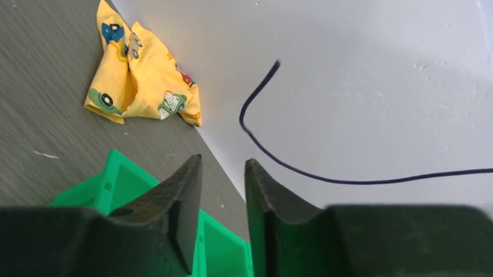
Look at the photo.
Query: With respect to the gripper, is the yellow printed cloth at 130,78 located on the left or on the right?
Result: Left
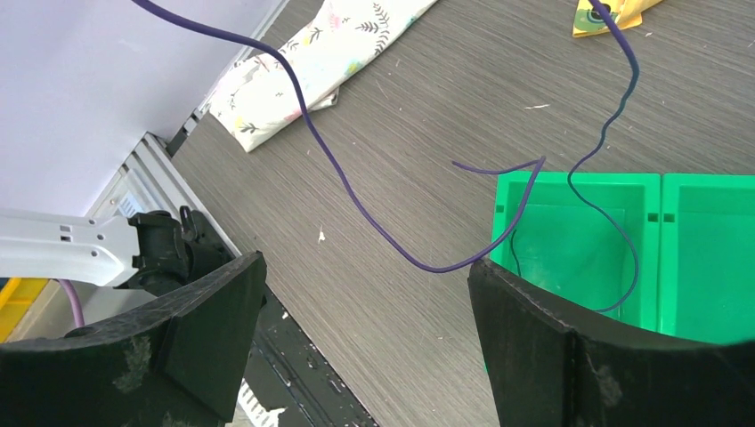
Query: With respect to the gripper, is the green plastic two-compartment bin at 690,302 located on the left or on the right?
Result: Right
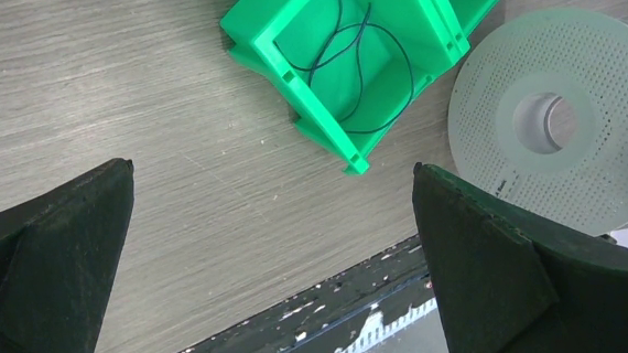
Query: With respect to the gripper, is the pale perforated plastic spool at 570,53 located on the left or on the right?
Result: Right
